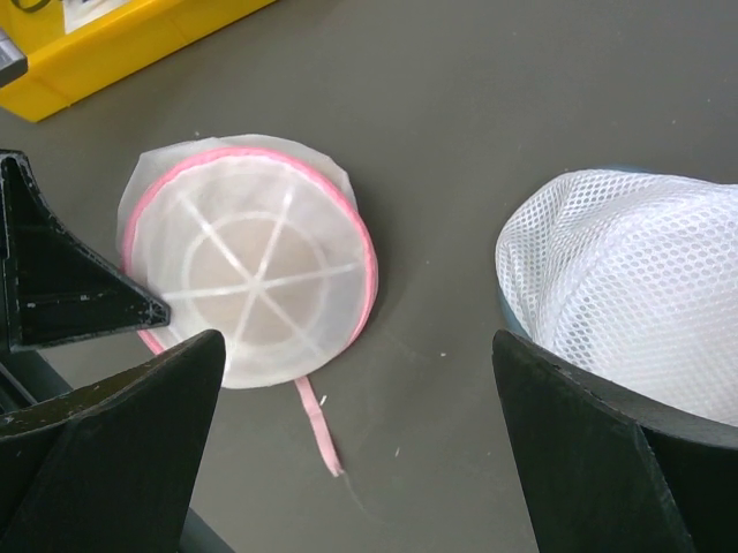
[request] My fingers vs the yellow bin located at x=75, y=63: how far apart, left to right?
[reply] 24.3 cm to the left.
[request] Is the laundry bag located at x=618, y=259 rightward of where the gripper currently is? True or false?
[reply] True.
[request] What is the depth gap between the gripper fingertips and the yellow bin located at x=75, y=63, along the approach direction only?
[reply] 30.3 cm.
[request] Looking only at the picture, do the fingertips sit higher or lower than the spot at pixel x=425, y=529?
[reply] Higher.
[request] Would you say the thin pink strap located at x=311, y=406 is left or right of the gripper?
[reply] Left.
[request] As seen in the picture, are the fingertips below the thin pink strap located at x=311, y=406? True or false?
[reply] False.
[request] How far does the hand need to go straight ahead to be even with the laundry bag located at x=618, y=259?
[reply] 6.1 cm.
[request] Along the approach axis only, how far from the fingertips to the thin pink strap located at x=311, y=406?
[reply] 5.6 cm.
